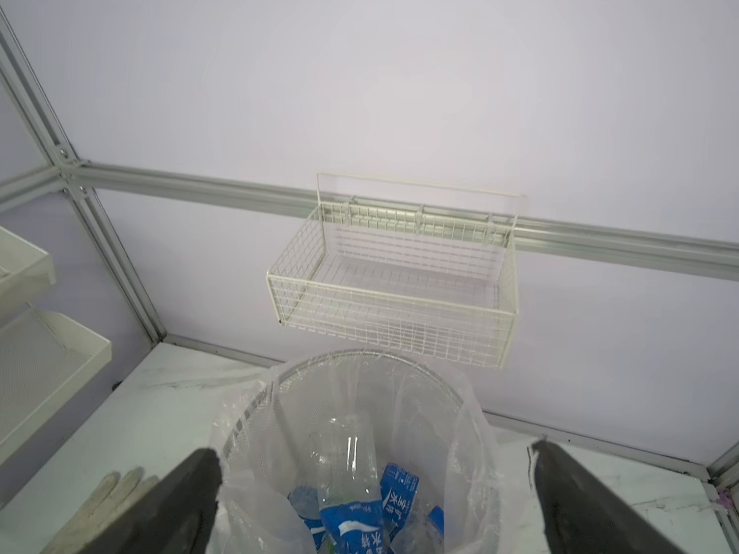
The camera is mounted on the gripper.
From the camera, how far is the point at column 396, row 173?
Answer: around 43.3 centimeters
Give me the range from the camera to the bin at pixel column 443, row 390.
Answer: around 37.4 centimeters
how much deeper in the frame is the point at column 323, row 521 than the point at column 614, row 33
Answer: around 8.9 centimeters
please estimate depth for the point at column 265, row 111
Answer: around 43.4 centimeters
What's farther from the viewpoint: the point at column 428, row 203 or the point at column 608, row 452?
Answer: the point at column 608, row 452
